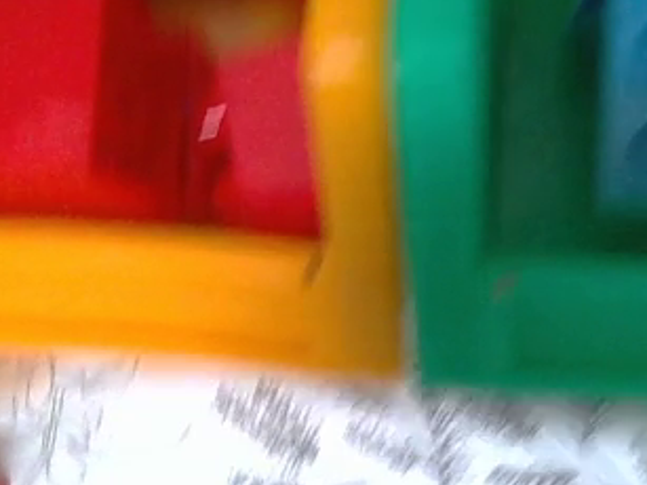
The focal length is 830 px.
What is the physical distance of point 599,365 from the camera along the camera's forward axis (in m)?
0.127

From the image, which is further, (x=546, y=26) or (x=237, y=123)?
(x=546, y=26)

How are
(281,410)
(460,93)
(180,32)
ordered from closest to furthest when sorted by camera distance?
(460,93), (180,32), (281,410)

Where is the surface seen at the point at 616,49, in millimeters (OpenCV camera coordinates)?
(44, -29, 122)

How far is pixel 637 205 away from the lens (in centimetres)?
12.4

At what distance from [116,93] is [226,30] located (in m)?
0.057

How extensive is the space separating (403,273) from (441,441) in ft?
0.194

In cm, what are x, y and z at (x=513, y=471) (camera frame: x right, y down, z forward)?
(3.9, 4.7, 16.3)

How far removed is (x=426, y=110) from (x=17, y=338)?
9.4 centimetres

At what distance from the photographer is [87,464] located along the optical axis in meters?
0.186

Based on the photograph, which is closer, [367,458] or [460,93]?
[460,93]

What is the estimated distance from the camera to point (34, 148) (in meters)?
0.133

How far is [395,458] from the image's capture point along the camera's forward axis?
0.169 metres

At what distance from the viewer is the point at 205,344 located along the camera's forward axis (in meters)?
0.148

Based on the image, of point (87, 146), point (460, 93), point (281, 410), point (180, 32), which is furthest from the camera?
point (281, 410)

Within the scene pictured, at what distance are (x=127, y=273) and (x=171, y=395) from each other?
0.048 m

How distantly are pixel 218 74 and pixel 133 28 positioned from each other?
0.057 ft

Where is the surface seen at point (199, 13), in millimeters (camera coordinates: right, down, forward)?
(-26, -49, 189)

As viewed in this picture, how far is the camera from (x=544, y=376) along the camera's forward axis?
0.130m

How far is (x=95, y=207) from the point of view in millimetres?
143

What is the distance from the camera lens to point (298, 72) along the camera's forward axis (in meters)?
0.148

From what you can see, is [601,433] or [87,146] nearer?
[87,146]

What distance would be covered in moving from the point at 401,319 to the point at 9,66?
2.79 inches
